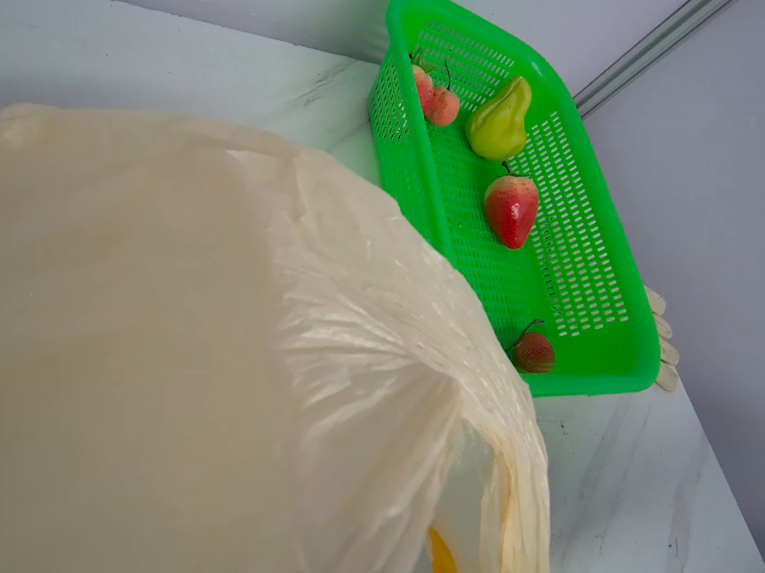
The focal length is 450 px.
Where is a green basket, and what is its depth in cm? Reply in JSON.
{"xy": [569, 280], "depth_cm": 49.5}
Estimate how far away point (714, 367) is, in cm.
64.4
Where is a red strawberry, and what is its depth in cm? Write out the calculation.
Position in the image: (512, 197)
Edge pixels: (484, 204), (535, 217)
Size in pixels = sqrt((535 - 484)^2 + (217 - 204)^2) = 53 px
Real size: about 5.7 cm
Distance = focal length * real size / size in pixels = 450 * 5.7 / 53 = 48.4 cm
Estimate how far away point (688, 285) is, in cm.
66.1
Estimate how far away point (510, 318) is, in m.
0.47
